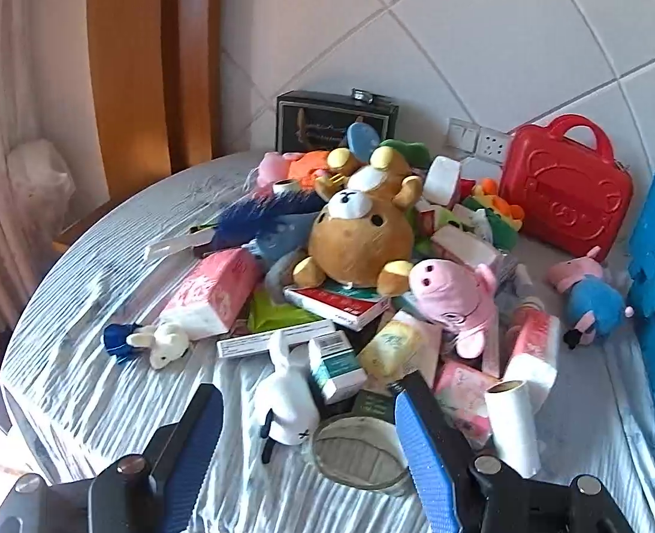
Operator: Given the surface at (x=570, y=298) and the pink plush pig at (x=457, y=301), return the one farther from the camera.
Robot: the surface at (x=570, y=298)
Operator: How far is the brown plush bear at (x=360, y=240) from where the picture was taken? No need to be exact.
Robot: around 382 mm
Operator: Give me the direct distance from the pink plush pig at (x=457, y=301) to the round table at (x=115, y=390). No need to be exact.
Robot: around 382 mm
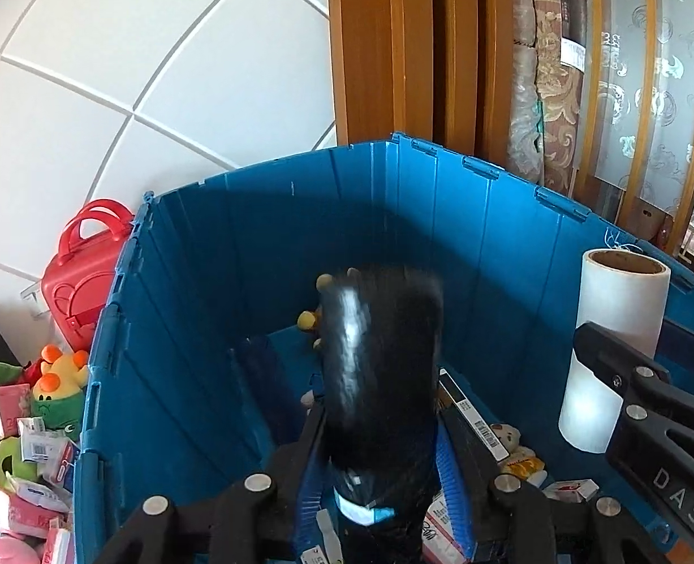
Operator: Given the black roll at (x=380, y=365) and the surface at (x=224, y=266), return the one farther from the camera.
Robot: the surface at (x=224, y=266)
Operator: How far is the surface at (x=186, y=94) from where the picture was taken? No need to be exact.
Robot: around 593 mm
Operator: Give me the direct distance from the black roll at (x=380, y=365) to the surface at (x=656, y=407). No need to be exact.
Robot: around 90 mm
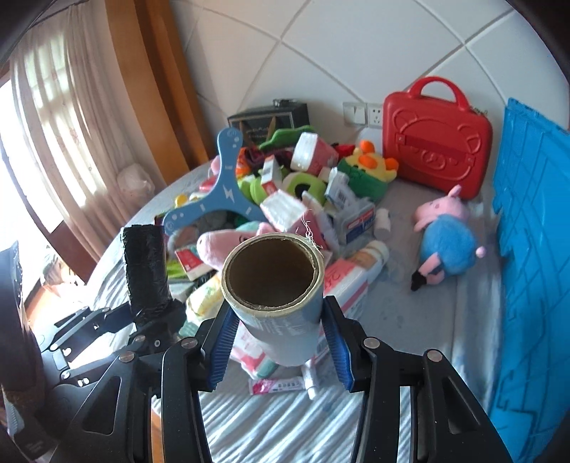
Operator: Given the small tube at (x=278, y=385) and the red case at (x=438, y=139), return the one farther from the camera.
Robot: the red case
Operator: How far is the worktop at (x=420, y=313) from where the picture was taken? No need to be exact.
Robot: around 268 mm
Operator: Give me the direct distance from the surface at (x=172, y=239) to the red case at (x=438, y=139). No need to be exact.
Robot: around 617 mm
